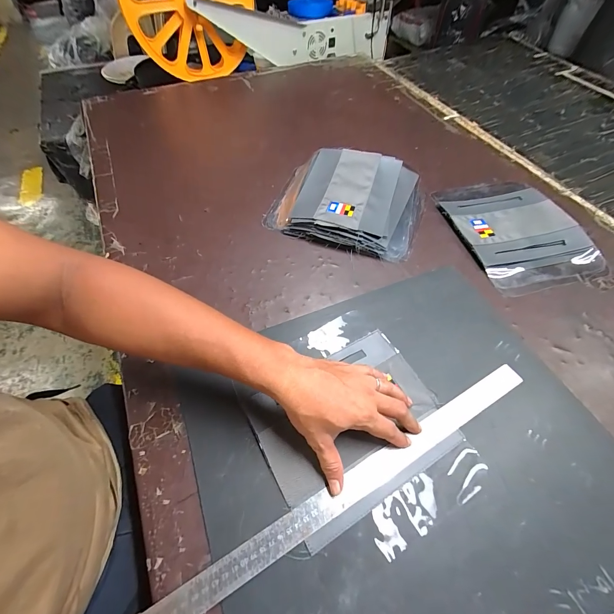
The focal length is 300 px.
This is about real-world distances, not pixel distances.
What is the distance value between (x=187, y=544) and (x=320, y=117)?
0.895 metres

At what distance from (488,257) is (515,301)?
9.2 centimetres

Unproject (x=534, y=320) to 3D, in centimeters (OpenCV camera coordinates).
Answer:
(35.4, 2.0, 47.2)

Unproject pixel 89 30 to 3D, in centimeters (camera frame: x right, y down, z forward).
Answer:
(-109.2, -139.0, 152.0)

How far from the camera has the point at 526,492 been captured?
1.105 feet

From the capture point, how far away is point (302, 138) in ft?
2.535

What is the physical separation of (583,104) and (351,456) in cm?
123.1

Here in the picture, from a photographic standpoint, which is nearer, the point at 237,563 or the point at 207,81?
the point at 237,563

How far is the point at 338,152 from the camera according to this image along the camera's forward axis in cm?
65.2

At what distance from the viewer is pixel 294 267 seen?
0.524 metres

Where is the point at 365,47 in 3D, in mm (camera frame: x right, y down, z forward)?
(224, -998, 1161)

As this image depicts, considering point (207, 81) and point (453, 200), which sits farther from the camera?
point (207, 81)

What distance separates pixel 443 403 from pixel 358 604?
226 millimetres

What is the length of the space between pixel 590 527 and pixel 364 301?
1.168 ft

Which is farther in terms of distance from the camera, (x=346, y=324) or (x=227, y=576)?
(x=346, y=324)

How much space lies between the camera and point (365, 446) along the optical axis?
14.16 inches

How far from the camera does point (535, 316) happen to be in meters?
0.475

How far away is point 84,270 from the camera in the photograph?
29.5 cm

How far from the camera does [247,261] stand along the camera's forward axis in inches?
20.64

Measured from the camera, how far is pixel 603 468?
0.351 metres

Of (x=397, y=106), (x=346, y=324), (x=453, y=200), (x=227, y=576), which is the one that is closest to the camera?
(x=227, y=576)

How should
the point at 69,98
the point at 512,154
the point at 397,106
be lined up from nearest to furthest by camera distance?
the point at 512,154 → the point at 397,106 → the point at 69,98

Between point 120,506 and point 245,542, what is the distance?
188 millimetres
